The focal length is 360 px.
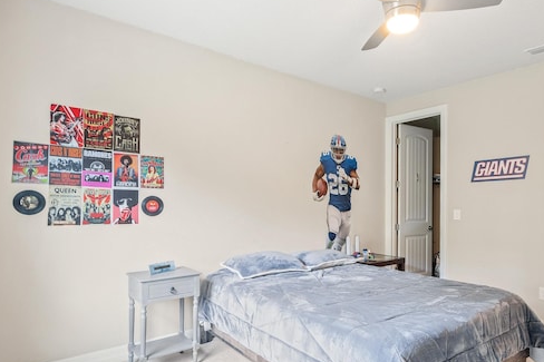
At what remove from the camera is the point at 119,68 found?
9.42 ft

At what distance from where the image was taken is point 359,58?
337 cm

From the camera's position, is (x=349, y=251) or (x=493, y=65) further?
(x=349, y=251)

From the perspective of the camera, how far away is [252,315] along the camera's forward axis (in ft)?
7.68

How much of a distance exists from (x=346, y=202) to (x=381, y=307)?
7.61 feet

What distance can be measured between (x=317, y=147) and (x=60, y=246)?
263 centimetres

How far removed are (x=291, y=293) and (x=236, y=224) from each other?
1.14 metres

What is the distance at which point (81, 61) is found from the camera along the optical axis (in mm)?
2729

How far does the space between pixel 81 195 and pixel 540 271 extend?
4.10 m

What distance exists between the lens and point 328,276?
116 inches

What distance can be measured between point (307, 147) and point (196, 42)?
5.03 feet

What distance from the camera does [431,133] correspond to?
527 centimetres

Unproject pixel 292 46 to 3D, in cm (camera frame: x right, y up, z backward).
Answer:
(19, 117, -316)

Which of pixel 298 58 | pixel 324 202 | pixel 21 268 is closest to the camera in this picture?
pixel 21 268

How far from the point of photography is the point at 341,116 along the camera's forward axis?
4.30 meters

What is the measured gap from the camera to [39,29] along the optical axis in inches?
102

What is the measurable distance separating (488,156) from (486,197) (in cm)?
45

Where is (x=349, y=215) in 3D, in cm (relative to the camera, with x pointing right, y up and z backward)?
(96, -43, -429)

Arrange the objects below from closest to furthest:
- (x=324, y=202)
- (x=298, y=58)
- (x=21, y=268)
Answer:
(x=21, y=268)
(x=298, y=58)
(x=324, y=202)

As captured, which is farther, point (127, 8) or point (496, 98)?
point (496, 98)

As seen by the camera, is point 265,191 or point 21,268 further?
point 265,191

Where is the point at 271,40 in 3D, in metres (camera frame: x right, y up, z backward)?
(0.01, 1.17, -3.08)

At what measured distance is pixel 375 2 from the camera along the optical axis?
2.44m
